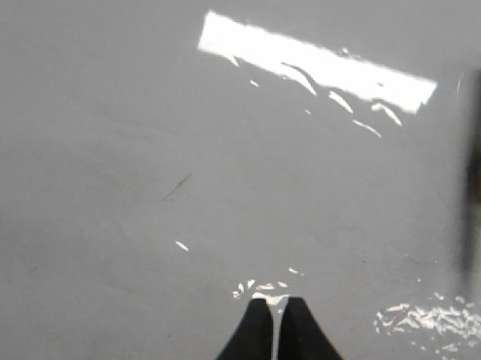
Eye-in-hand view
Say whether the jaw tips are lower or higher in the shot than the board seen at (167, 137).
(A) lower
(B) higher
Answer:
A
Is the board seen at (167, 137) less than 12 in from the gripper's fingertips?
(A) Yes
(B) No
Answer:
A
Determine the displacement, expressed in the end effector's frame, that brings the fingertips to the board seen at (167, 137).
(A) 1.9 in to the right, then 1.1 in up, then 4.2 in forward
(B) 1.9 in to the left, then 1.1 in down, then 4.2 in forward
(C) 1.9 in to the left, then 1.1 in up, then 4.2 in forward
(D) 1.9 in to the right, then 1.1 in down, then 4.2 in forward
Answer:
C
